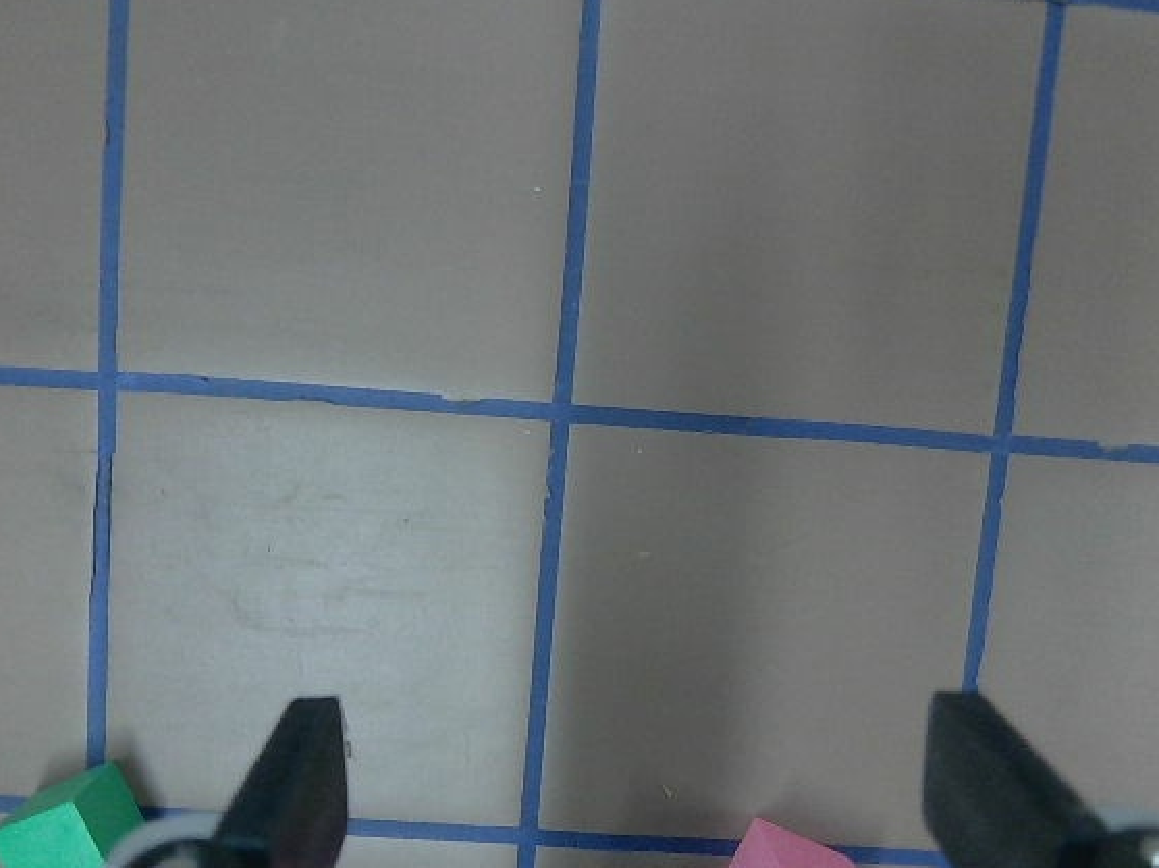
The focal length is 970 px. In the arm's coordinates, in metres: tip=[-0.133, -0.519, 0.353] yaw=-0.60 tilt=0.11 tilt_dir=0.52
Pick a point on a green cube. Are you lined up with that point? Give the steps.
Green cube: at (55, 844)
Where the gripper would land: (568, 484)
Offset right in the picture ≈ -0.258 m
Offset up in the picture ≈ -0.168 m
Picture right, in the arm's axes = (cos(yaw), sin(yaw)) = (cos(-0.60), sin(-0.60)) = (0.825, -0.565)
Picture up, in the arm's axes = (-sin(yaw), cos(yaw)) = (0.565, 0.825)
Move = offset right × picture right + offset up × picture up = -0.258 × (0.825, -0.565) + (-0.168) × (0.565, 0.825) = (-0.308, 0.007) m
New position = tip + move = (-0.133, -0.519) + (-0.308, 0.007) = (-0.441, -0.512) m
Distance to move = √((-0.308)² + 0.007²) = 0.308 m
Lined up (within 0.02 m)? 0.308 ≥ 0.02, so no
